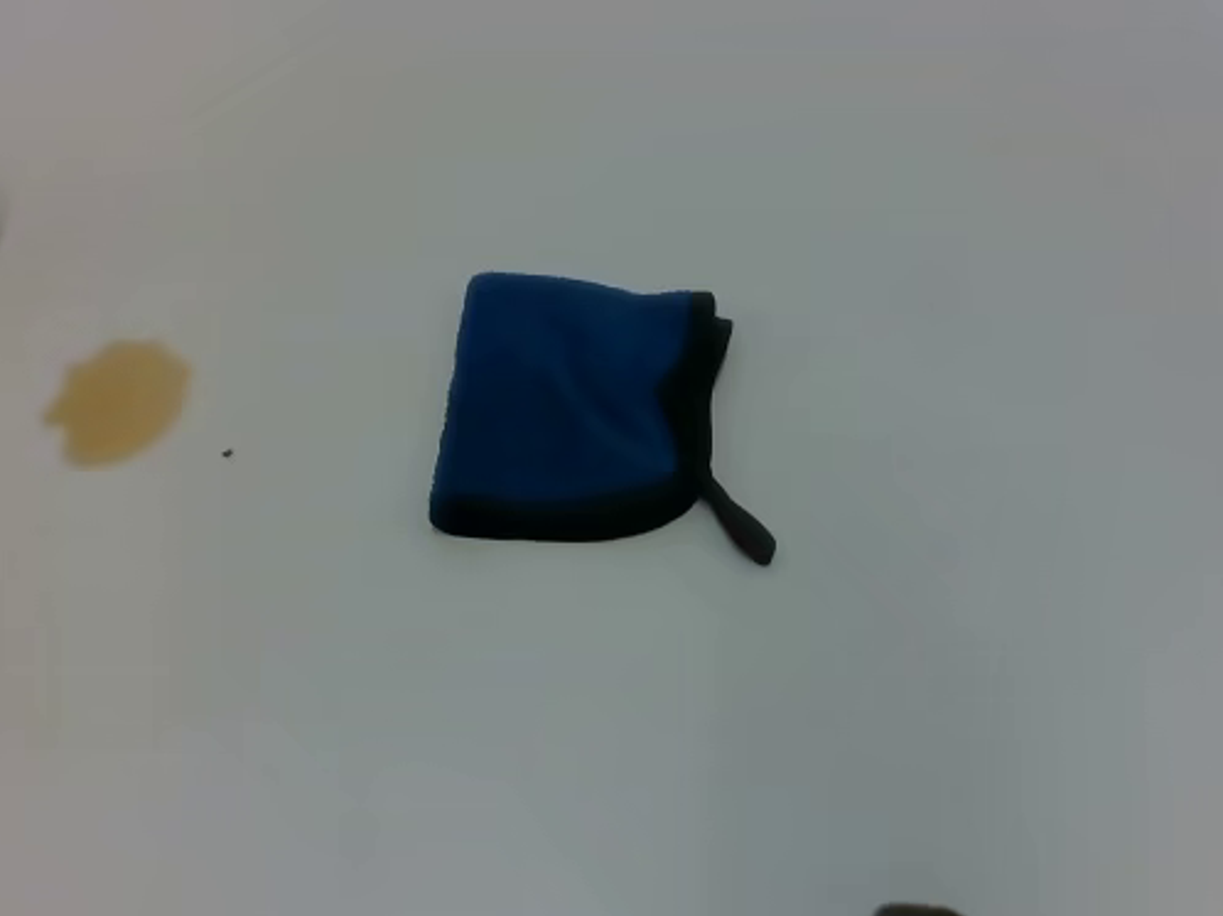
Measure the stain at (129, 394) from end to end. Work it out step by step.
Actual size ≈ 5.5 cm
Edge pixels: (64, 437), (182, 361)
Size in pixels = √((182 - 64)² + (437 - 361)²) = 140 px
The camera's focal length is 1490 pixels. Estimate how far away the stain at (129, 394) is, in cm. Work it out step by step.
Depth = focal length · actual size / size in pixels = 1490 · 5.5 / 140 = 58.5 cm
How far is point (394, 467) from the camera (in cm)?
58.4
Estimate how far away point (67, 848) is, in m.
0.500
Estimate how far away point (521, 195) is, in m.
0.665
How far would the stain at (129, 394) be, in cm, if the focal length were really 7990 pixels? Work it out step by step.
Depth = focal length · actual size / size in pixels = 7990 · 5.5 / 140 = 313.9 cm
